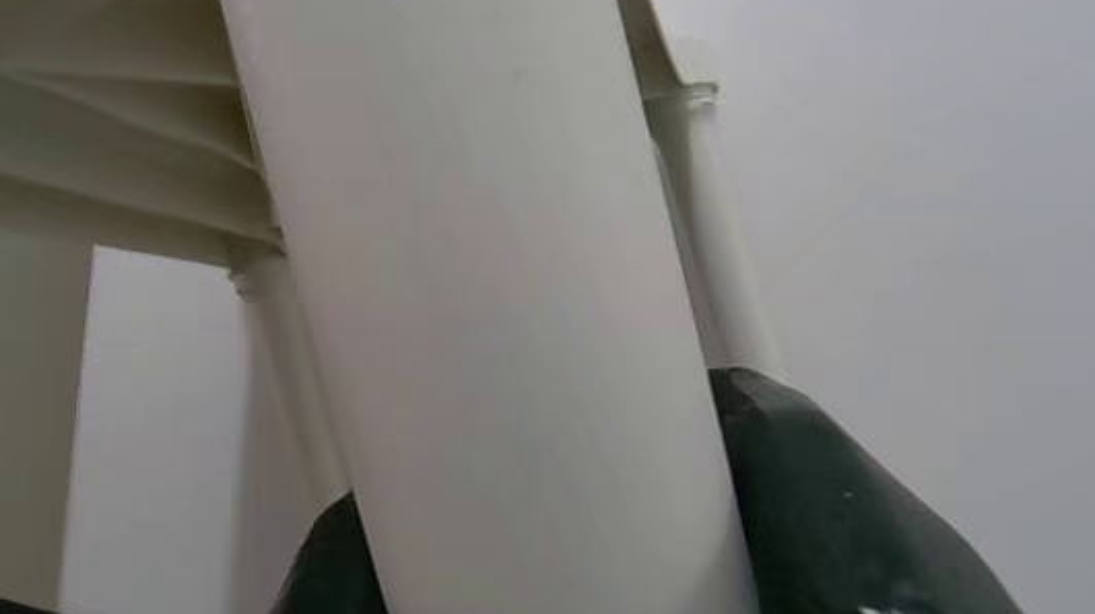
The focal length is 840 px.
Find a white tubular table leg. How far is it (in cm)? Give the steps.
Pixel: (438, 77)
Endpoints: (336, 413), (691, 327)
Size in pixels = √((691 − 336)² + (413 − 327)²) = 365 px
Real size ≈ 3.0 cm
Distance from the camera = focal length × real size / size in pixels = 840 × 3.0 / 365 = 6.9 cm
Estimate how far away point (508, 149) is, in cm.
6.4
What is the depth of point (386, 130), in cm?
6.5
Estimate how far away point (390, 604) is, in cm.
6.8
